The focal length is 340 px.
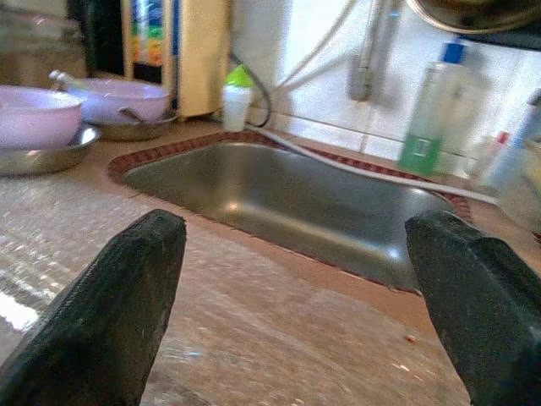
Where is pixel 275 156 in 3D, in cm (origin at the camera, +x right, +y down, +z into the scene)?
(1.0, -7.7, 61.6)

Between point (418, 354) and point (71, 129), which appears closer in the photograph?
point (418, 354)

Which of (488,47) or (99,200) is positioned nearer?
(99,200)

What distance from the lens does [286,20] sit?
63.1 cm

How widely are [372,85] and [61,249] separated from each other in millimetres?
546

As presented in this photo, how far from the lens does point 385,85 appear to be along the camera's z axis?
1.951 ft

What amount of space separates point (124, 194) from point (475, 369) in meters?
0.316

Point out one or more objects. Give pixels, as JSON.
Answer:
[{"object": "sink", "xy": [279, 198]}]

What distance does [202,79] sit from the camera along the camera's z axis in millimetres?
611

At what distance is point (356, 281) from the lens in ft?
0.831

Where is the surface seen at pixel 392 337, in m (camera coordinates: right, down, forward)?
(0.074, 0.083, 0.203)

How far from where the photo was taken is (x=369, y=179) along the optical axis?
554 millimetres

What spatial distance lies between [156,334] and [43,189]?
300 mm

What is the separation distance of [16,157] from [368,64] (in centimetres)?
51.2

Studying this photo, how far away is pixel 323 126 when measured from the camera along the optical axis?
0.661 m

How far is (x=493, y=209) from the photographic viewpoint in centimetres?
45.5

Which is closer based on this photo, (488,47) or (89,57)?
(488,47)

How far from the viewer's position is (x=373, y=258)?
0.572 metres
